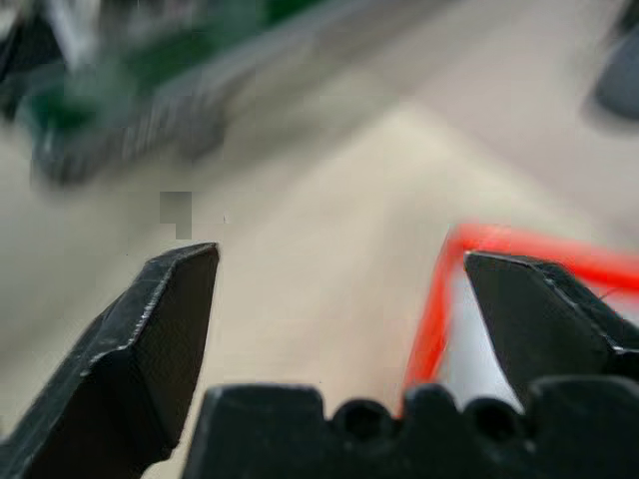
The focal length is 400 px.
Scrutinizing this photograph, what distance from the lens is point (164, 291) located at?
69mm

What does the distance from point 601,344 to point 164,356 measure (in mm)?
70

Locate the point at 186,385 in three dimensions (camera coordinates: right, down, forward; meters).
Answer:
(-0.024, 0.028, 0.075)

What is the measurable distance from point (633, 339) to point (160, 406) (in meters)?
0.075

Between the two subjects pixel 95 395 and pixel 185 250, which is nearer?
pixel 95 395

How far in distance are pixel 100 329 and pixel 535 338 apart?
78mm

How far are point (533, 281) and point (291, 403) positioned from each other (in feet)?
0.173

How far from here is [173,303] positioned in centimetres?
7.2

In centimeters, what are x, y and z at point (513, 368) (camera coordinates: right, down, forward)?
(4.2, 2.7, 8.3)

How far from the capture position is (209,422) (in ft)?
0.167

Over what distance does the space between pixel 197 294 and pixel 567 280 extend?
75 mm

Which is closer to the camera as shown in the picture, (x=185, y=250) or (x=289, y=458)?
(x=289, y=458)

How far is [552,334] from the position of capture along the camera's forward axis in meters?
0.070

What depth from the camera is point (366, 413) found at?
58mm

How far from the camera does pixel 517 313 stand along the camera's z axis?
0.268ft

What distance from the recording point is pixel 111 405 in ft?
0.193

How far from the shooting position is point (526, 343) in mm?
78

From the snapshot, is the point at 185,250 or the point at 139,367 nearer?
the point at 139,367

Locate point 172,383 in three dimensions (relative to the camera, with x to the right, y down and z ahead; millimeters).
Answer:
(-25, 25, 69)

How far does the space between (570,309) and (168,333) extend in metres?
0.070

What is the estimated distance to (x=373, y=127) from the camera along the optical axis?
0.325 meters
